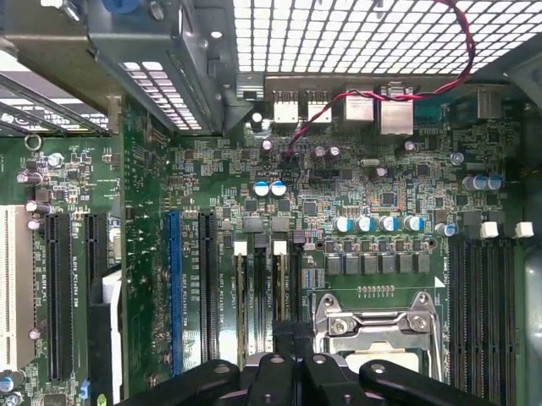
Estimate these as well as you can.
Is the spot at pixel (285, 353) farther from the camera than the spot at pixel (100, 132), or is it the other way around?
Answer:
the spot at pixel (100, 132)
I want to know how far the spot at pixel (152, 159) is from the camera. Answer in cm.
Answer:
approximately 14.9 cm
Which is at a greater distance from the camera, the spot at pixel (257, 341) or the spot at pixel (468, 78)?
Answer:
the spot at pixel (257, 341)
Tell me if the spot at pixel (83, 343) is nearer to the camera than 13 cm. Reply YES or NO.
Answer:
NO
